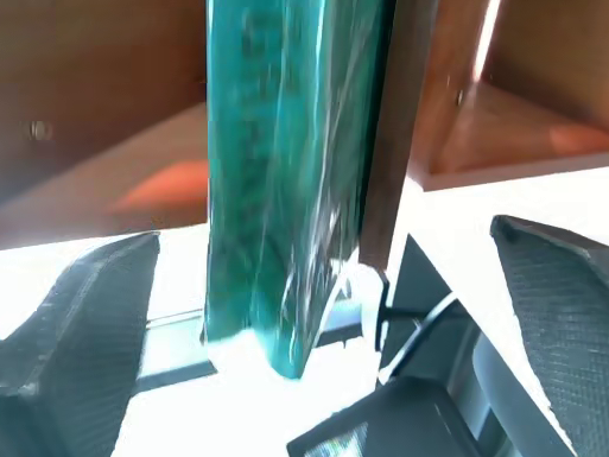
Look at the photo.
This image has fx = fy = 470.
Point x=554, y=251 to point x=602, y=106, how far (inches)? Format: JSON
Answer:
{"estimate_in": 9.2}
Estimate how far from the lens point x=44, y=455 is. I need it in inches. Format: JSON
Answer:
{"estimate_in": 2.4}
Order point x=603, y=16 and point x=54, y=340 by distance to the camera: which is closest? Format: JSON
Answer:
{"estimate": "point x=54, y=340"}
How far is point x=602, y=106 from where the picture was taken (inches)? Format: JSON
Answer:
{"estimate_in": 10.5}
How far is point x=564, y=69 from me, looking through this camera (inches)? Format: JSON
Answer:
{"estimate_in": 11.4}
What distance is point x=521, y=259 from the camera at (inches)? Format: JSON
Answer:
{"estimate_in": 3.8}
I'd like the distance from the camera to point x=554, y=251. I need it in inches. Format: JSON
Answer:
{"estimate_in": 3.3}
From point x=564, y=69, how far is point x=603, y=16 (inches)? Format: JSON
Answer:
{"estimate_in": 1.5}
